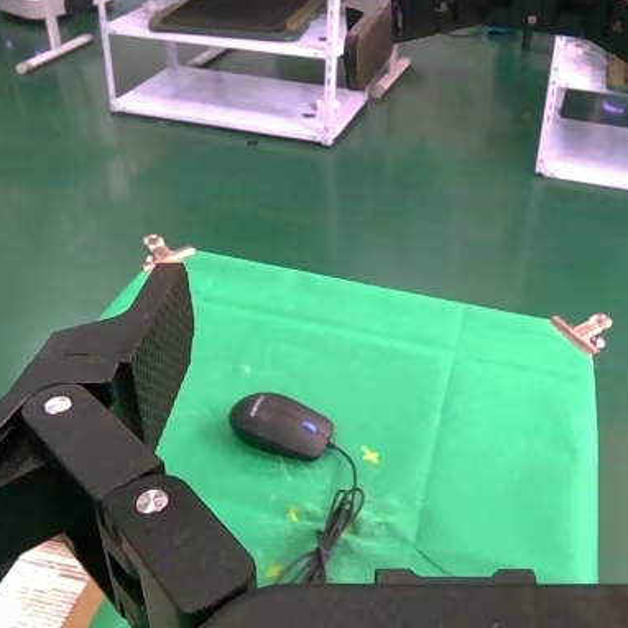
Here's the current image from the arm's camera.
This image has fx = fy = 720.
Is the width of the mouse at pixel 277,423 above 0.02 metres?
yes
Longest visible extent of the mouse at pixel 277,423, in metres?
about 0.098 metres
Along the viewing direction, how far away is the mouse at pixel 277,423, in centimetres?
about 66.4 centimetres
